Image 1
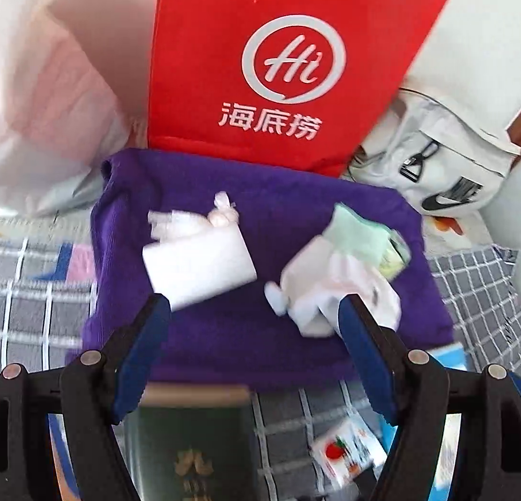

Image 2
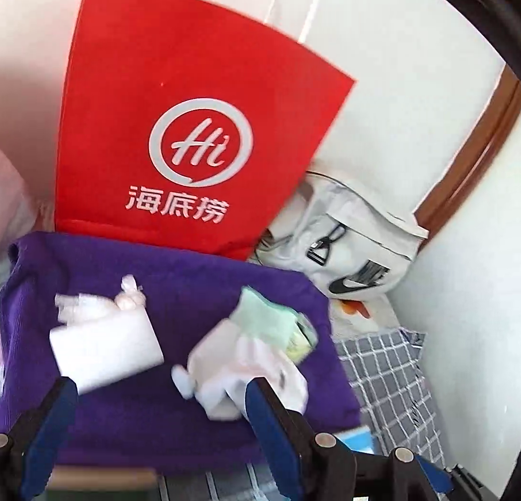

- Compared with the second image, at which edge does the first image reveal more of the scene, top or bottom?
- bottom
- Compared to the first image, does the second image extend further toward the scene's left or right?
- right
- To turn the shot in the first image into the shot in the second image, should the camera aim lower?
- no
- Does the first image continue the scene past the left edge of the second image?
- yes
